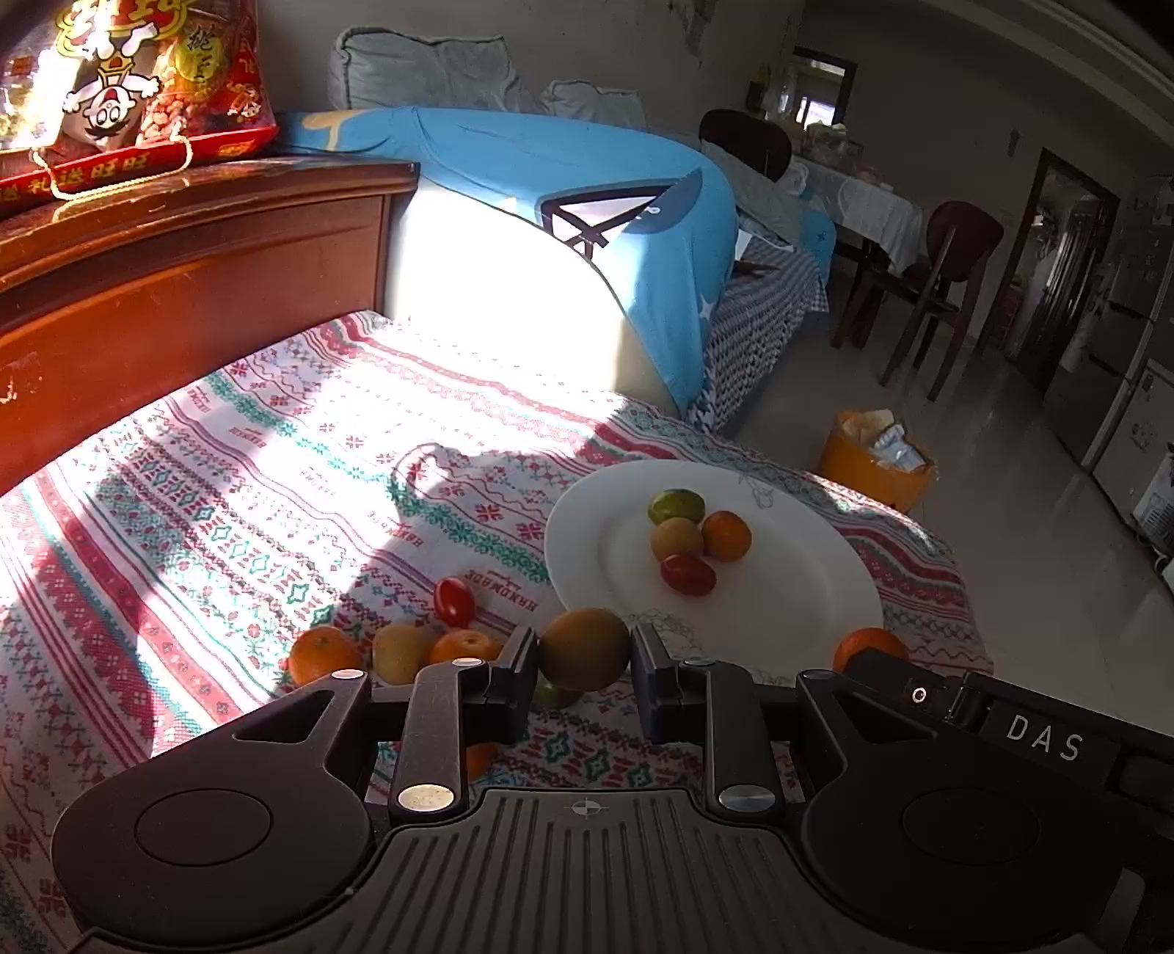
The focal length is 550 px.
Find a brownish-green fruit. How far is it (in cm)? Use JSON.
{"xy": [585, 647], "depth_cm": 13.6}
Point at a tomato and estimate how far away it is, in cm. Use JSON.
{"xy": [687, 574], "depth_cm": 28.5}
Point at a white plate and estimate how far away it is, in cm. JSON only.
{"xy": [776, 614], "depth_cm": 29.1}
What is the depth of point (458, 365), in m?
0.450
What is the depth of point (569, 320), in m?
0.446
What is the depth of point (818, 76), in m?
3.043
